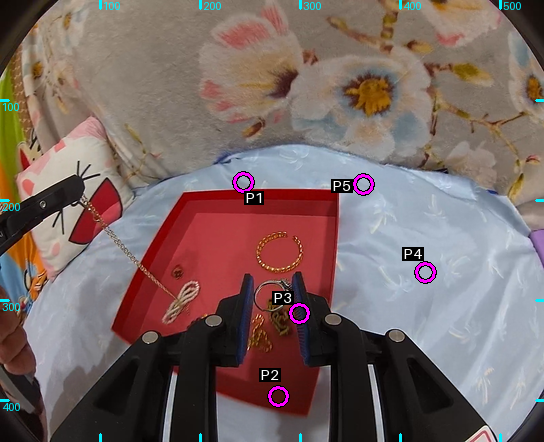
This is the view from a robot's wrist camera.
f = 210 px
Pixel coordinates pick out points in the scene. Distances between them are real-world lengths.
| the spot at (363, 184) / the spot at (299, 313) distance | 243mm |
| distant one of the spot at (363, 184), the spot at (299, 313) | the spot at (363, 184) |
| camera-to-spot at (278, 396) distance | 158mm |
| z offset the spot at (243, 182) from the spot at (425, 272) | 143mm |
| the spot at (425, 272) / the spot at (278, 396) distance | 216mm |
